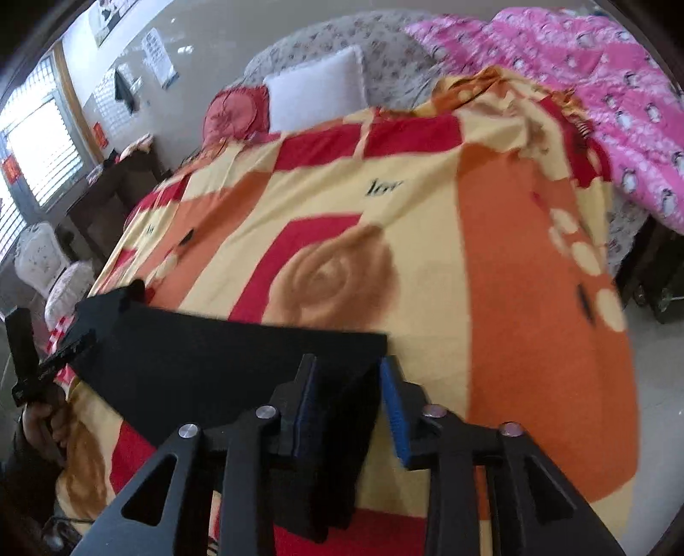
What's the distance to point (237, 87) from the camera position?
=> about 78.1 centimeters
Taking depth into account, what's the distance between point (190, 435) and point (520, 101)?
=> about 61.7 centimeters
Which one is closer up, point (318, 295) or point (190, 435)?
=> point (190, 435)
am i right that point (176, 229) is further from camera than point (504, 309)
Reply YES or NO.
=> YES
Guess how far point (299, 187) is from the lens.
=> about 30.4 centimeters
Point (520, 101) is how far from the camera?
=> about 31.8 centimeters
